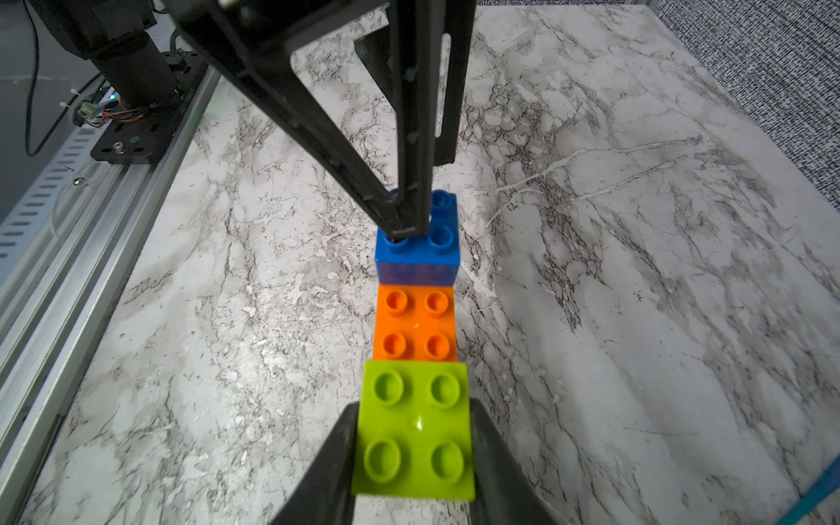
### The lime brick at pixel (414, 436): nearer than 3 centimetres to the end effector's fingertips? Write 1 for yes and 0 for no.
1

